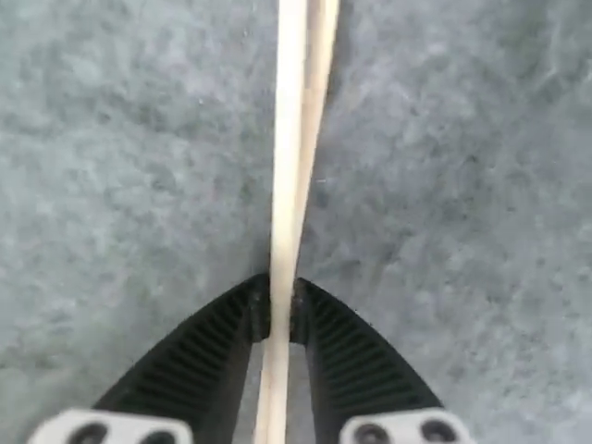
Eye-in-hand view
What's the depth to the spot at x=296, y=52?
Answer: 101 millimetres
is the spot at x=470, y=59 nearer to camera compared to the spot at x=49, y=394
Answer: yes
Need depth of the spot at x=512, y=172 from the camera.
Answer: 119 millimetres
